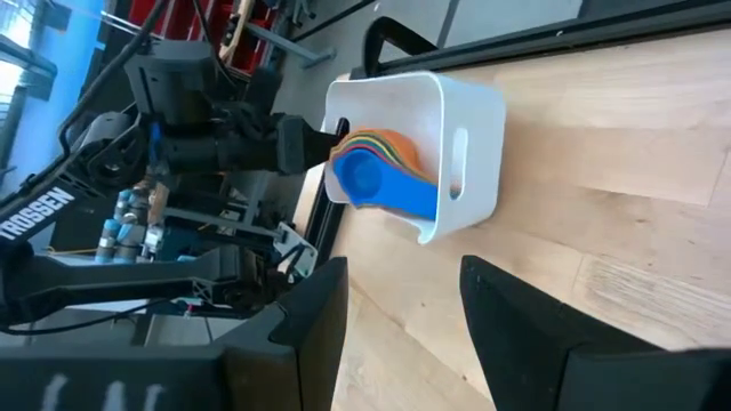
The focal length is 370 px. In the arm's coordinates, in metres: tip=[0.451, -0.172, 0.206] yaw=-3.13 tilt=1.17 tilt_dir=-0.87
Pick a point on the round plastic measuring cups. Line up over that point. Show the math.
Round plastic measuring cups: pixel (383, 171)
Spot straight below the gripper: (685, 323)
Offset right in the picture ≈ -0.170 m
Offset up in the picture ≈ 0.154 m
Picture right, in the arm's axes = (cos(yaw), sin(yaw)) = (cos(-3.13), sin(-3.13)) = (-1.000, -0.012)
Picture up, in the arm's axes = (-sin(yaw), cos(yaw)) = (0.012, -1.000)
Move = offset right × picture right + offset up × picture up = -0.170 × (-1.000, -0.012) + 0.154 × (0.012, -1.000) = (0.172, -0.152) m
Goal = tip + move = (0.451, -0.172) + (0.172, -0.152) = (0.623, -0.324) m
Distance to move = √(0.172² + (-0.152)²) = 0.230 m
Lined up before the move (within 0.02 m)? 0.230 ≥ 0.02, so no
